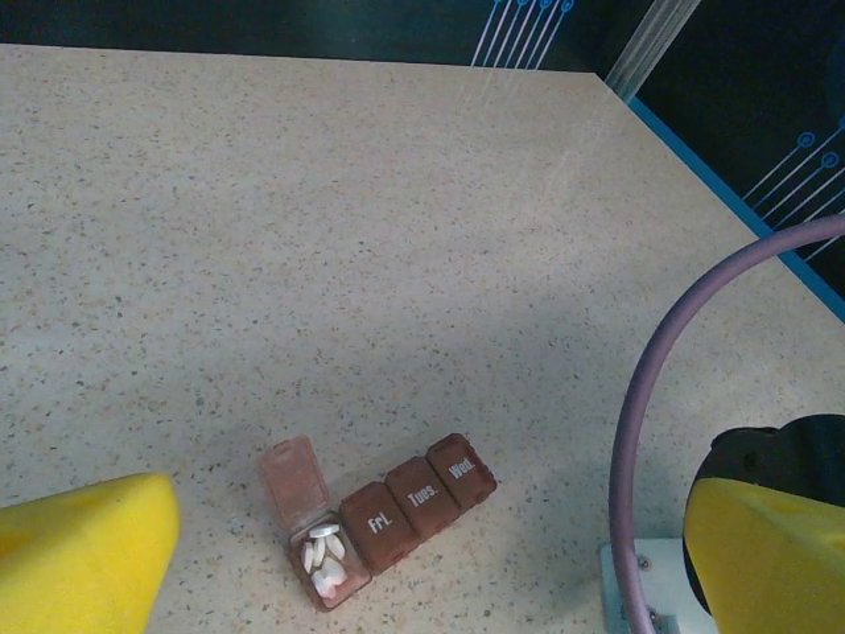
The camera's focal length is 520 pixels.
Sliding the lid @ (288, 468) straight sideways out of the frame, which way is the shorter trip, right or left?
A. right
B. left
B.
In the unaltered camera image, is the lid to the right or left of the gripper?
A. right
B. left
B.
